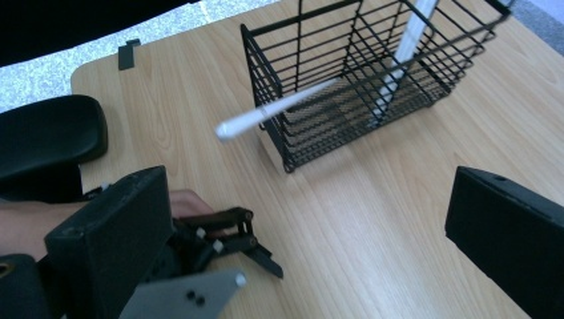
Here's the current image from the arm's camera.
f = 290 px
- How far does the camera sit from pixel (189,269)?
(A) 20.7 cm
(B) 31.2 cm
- A
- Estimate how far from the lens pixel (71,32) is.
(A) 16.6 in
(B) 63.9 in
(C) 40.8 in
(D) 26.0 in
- C
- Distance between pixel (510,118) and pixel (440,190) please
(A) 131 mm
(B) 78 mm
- A
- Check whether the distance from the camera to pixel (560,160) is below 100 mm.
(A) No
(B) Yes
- A
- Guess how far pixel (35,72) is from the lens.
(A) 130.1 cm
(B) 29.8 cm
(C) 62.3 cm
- A
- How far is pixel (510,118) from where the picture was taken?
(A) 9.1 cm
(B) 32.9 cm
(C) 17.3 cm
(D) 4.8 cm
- B
